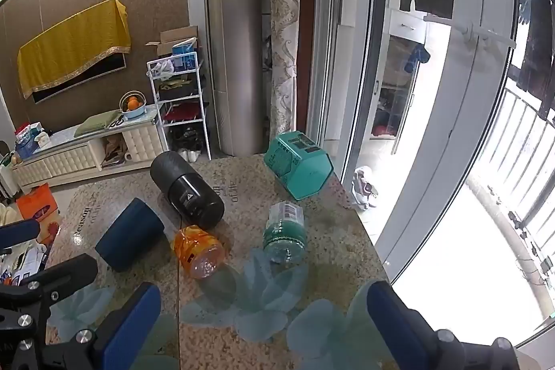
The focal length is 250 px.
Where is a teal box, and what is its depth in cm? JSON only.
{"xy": [301, 165], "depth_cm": 40.4}
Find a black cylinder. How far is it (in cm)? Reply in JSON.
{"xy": [190, 194], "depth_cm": 38.1}
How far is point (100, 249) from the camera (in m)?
0.322
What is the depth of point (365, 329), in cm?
29.4
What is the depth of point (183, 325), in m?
0.302
